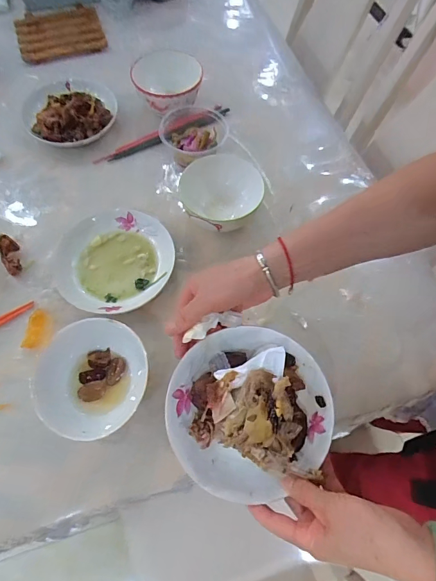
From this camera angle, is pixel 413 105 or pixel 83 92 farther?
pixel 413 105

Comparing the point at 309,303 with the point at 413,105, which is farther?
the point at 413,105

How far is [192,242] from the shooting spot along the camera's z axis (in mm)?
557

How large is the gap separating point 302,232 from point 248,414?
0.601 feet

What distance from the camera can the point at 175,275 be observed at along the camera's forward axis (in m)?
0.54

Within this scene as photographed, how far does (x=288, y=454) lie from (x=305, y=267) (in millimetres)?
186

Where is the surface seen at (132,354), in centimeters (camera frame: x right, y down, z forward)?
(-10.7, 8.1, 45.0)

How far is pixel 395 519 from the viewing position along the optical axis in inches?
11.78

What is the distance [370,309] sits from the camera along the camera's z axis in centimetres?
51.8

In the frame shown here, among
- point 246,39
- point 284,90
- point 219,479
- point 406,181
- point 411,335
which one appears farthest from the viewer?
point 246,39

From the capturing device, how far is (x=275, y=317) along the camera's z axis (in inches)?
19.92

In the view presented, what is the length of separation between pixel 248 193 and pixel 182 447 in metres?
0.36

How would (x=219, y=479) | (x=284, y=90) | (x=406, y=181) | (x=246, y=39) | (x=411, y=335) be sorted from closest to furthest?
(x=406, y=181) < (x=219, y=479) < (x=411, y=335) < (x=284, y=90) < (x=246, y=39)

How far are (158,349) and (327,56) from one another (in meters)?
1.03

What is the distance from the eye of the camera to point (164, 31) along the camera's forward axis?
826mm

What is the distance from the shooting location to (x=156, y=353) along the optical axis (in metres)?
0.48

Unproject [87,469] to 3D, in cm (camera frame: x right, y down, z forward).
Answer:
(-15.3, 21.0, 42.2)

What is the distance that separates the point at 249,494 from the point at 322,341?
0.721 feet

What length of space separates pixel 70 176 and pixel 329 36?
2.708ft

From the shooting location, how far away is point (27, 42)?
0.75m

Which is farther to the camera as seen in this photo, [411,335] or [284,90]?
[284,90]

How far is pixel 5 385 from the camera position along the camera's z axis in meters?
0.46

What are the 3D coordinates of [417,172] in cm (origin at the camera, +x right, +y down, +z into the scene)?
(17.7, -10.5, 32.0)
